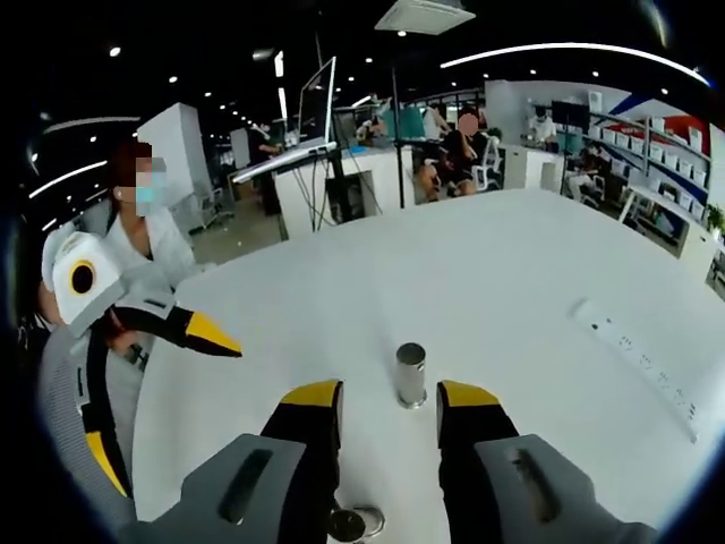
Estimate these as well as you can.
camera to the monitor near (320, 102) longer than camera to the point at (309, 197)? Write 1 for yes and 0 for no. 0
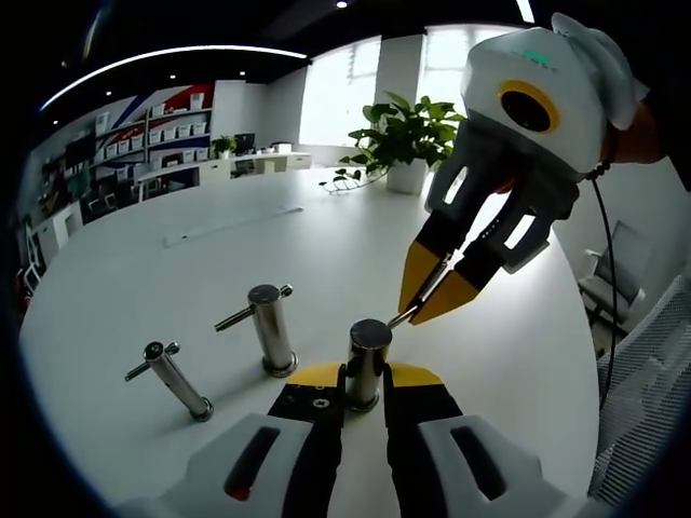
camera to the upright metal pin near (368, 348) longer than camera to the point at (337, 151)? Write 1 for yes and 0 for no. 0
